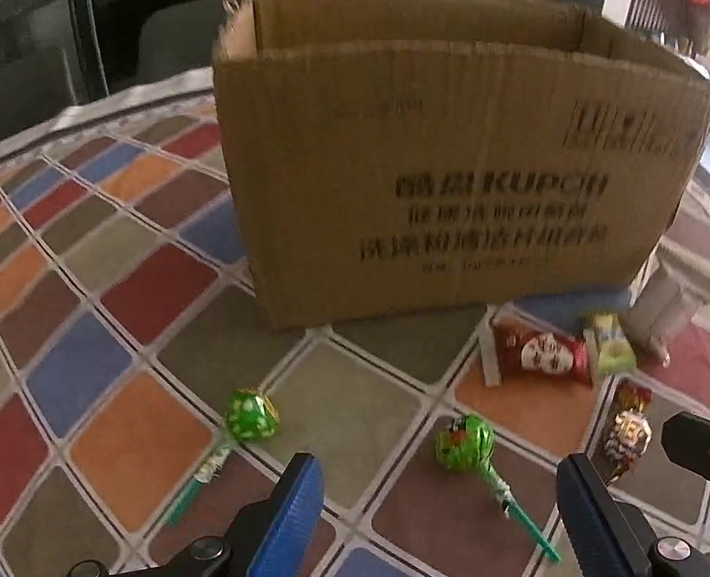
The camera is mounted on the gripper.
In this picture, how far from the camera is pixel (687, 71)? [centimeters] 17.3 centimeters
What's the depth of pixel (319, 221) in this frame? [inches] 7.5 inches
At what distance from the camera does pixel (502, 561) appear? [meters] 0.153 meters
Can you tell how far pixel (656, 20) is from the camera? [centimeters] 180.5 centimeters
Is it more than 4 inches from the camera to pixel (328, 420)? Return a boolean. true
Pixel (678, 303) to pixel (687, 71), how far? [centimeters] 13.4 centimeters
